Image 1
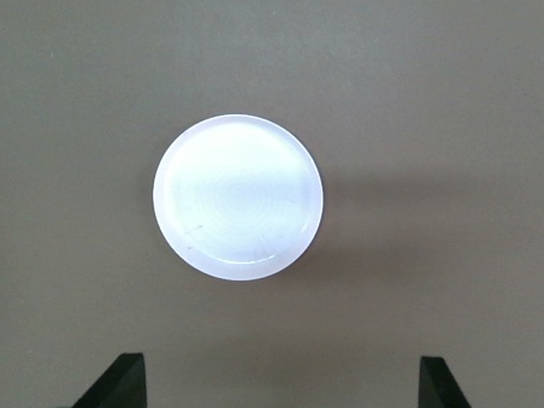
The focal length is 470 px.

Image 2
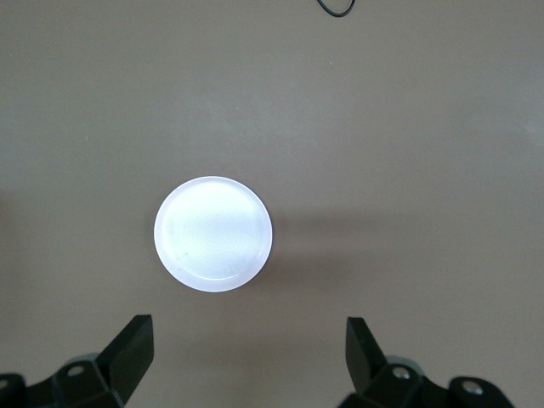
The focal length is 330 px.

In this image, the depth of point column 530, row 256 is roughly 0.54 m.
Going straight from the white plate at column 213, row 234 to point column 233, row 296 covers 0.11 m.
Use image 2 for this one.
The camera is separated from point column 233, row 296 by 0.54 m.
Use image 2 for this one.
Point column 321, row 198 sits 0.53 m from the camera.
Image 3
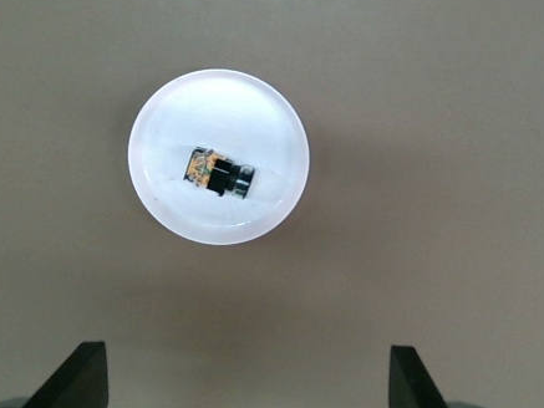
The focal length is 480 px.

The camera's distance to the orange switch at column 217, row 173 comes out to 0.49 m.
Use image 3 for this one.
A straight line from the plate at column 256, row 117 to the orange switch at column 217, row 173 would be 0.07 m long.
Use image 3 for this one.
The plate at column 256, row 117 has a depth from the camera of 0.49 m.
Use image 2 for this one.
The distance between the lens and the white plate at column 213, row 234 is 0.53 m.
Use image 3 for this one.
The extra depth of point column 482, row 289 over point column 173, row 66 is 0.08 m.
